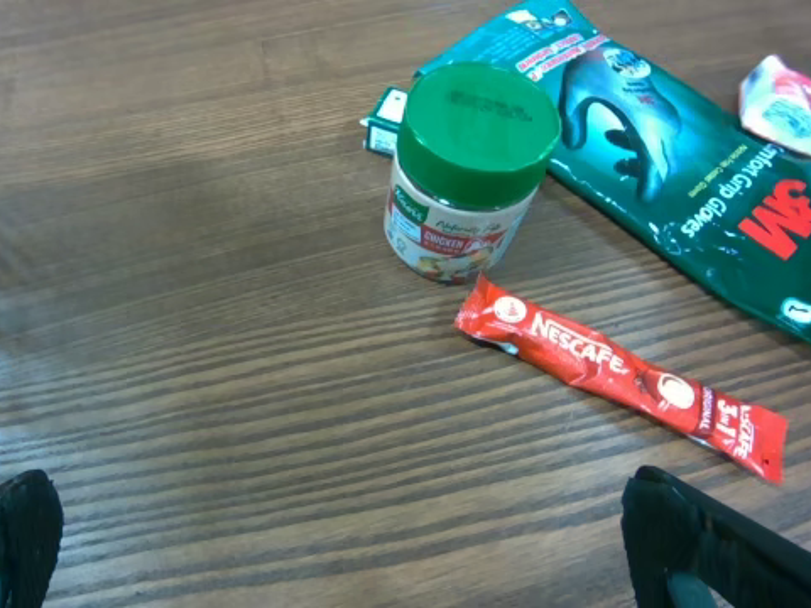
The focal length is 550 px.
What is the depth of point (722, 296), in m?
0.277
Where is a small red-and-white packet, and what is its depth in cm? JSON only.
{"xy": [558, 345], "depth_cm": 25.6}
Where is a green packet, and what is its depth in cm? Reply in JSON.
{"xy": [757, 218], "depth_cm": 29.3}
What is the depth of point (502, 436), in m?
0.247
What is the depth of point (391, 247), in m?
0.295
